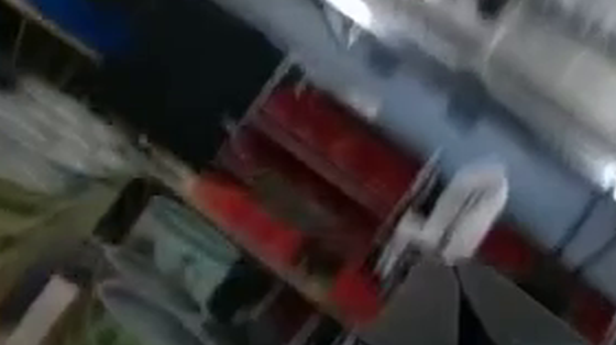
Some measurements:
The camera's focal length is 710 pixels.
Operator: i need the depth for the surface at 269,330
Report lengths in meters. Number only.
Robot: 3.61
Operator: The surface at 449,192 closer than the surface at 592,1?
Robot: Yes.
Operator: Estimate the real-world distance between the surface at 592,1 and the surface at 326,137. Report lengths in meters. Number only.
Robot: 1.83
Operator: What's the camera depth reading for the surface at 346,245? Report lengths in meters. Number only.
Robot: 3.66
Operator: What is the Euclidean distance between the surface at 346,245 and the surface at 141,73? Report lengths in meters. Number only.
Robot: 1.76
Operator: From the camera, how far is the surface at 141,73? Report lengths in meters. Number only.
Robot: 4.51
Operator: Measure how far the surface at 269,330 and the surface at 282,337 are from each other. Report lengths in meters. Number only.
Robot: 0.07
